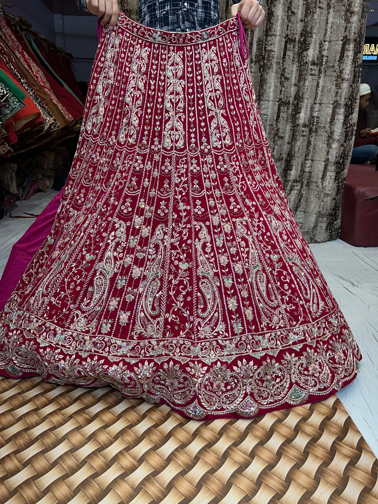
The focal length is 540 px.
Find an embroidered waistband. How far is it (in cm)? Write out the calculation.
Pixel: (177, 35)
Endpoints: (117, 25), (238, 28)
Size in pixels = sqrt((238 - 117)^2 + (28 - 25)^2) = 121 px
True size: about 39.8 cm
Distance = focal length * true size / size in pixels = 540 * 39.8 / 121 = 177.6 cm
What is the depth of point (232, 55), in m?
1.811
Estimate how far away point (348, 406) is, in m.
1.707
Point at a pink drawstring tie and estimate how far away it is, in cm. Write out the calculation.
Pixel: (242, 39)
Endpoints: (238, 12), (246, 59)
Size in pixels = sqrt((246 - 238)^2 + (59 - 12)^2) = 48 px
True size: about 16.2 cm
Distance = focal length * true size / size in pixels = 540 * 16.2 / 48 = 182.2 cm
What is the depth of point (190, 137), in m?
1.763
